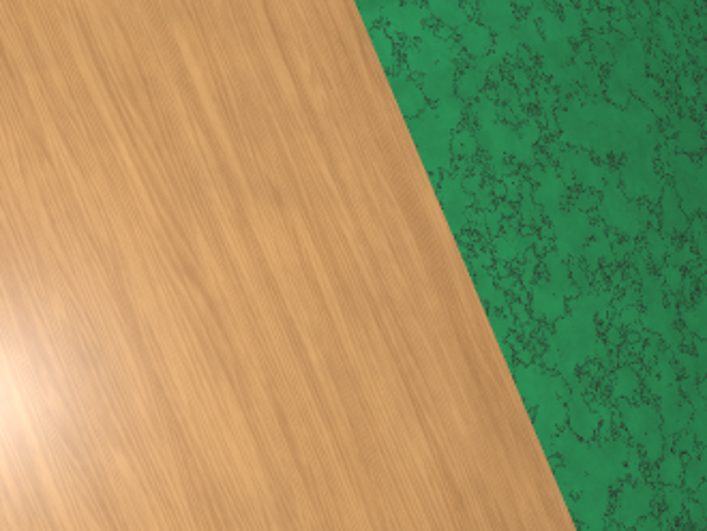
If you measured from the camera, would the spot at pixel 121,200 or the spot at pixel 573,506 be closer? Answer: The spot at pixel 121,200.
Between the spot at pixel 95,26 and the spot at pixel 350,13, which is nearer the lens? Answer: The spot at pixel 95,26.
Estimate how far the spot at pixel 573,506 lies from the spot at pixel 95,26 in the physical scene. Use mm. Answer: 1313 mm.
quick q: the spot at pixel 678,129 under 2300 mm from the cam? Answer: Yes.
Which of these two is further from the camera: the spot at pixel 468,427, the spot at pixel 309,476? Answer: The spot at pixel 468,427.
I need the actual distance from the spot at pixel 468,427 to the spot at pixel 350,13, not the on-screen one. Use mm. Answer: 352 mm.
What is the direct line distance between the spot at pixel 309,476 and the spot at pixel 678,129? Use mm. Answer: 1718 mm.
